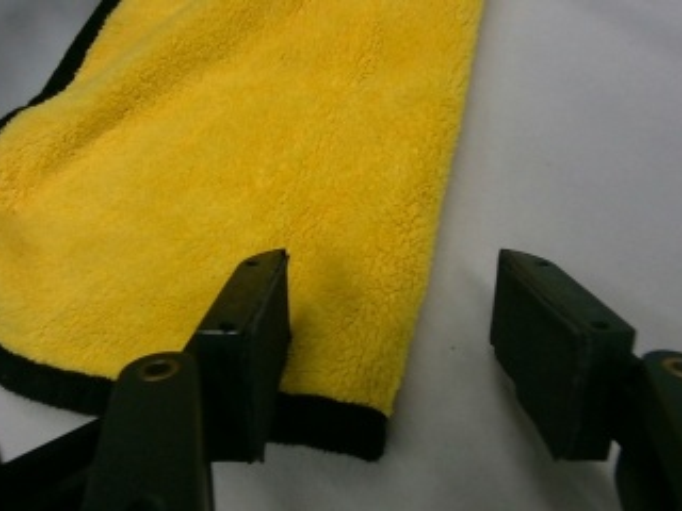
The distance between the lens and pixel (516, 475) is 10 cm.
A straight line from pixel (363, 460) to pixel (516, 475) would be 3 cm long.
Checking pixel (212, 122) against pixel (352, 288), the farther from the camera turns out to be pixel (212, 122).
In this image, the depth of pixel (446, 392) is roughly 11 cm.
Pixel (593, 165) has a depth from the camera of 13 cm.
Measured in 3D, the distance from pixel (593, 165) to pixel (352, 288) is 8 cm.
